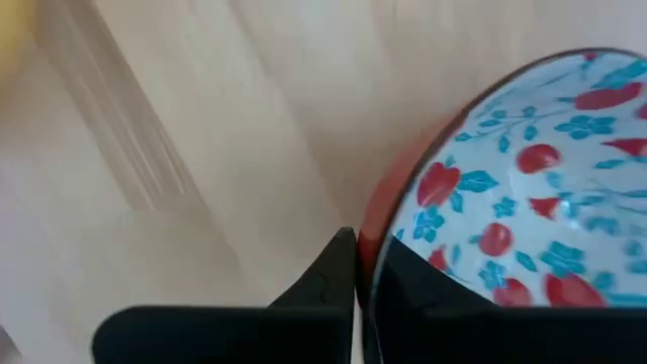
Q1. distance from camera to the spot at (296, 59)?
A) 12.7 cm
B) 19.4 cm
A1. A

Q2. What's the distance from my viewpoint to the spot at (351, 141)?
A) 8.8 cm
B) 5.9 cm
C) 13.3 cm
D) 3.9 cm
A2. C

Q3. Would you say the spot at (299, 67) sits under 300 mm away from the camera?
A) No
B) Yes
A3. B

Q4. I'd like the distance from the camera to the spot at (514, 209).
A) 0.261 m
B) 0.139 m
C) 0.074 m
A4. B

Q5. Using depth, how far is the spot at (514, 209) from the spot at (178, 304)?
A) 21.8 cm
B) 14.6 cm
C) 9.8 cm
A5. B

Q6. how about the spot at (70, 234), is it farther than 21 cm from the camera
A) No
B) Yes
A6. A

